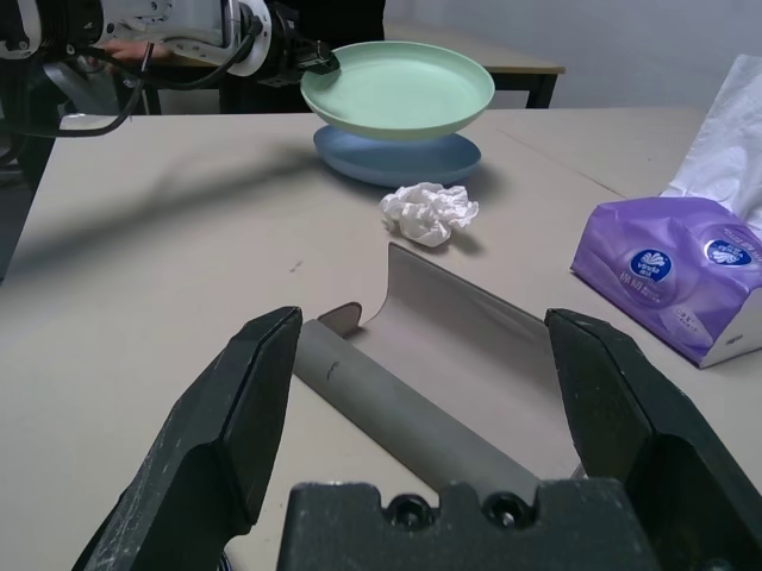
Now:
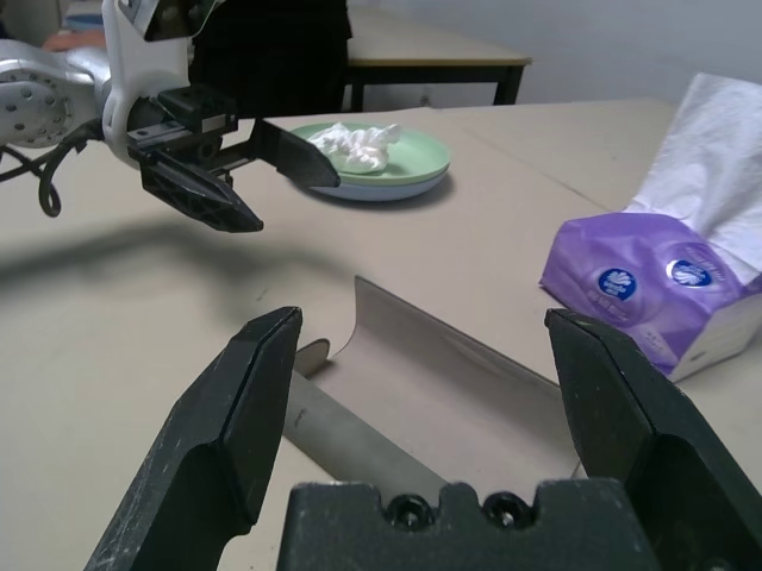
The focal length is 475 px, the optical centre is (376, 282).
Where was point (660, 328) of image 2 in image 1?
[695, 309]
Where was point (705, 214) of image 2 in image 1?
[744, 196]
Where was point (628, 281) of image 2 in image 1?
[662, 262]
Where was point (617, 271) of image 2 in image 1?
[651, 252]
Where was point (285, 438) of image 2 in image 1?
[317, 391]
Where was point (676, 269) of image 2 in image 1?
[713, 249]
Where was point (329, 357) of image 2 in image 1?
[360, 324]
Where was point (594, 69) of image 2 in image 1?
[630, 80]
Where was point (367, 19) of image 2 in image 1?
[402, 28]
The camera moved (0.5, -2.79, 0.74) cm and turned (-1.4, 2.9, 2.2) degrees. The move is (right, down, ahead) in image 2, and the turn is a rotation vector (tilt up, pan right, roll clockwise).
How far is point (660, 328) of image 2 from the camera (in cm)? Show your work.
In image 1: (695, 309)
Lens distortion: small
Without the rotation = (695, 309) rotated by (1.4, -2.9, -2.2) degrees = (662, 285)
Disparity in y = 285 - 328 = -43 px
Pixels from centre = 285 - 282 = 3 px
Depth = (focal length * move down - pixels from centre * move ahead) / disparity = (475 * (-2.79) - 3 * 0.74) / (-43) = (-1325.25 - 2.22) / (-43) = -1327.47 / (-43) = 30.9 cm
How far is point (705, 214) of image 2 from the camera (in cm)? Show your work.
In image 1: (744, 196)
Lens distortion: small
Without the rotation = (744, 196) rotated by (1.4, -2.9, -2.2) degrees = (705, 174)
Disparity in y = 174 - 214 = -40 px
Pixels from centre = 174 - 282 = -108 px
Depth = (focal length * move down - pixels from centre * move ahead) / disparity = (475 * (-2.79) - (-108) * 0.74) / (-40) = (-1325.25 - (-79.92)) / (-40) = -1245.33 / (-40) = 31.1 cm
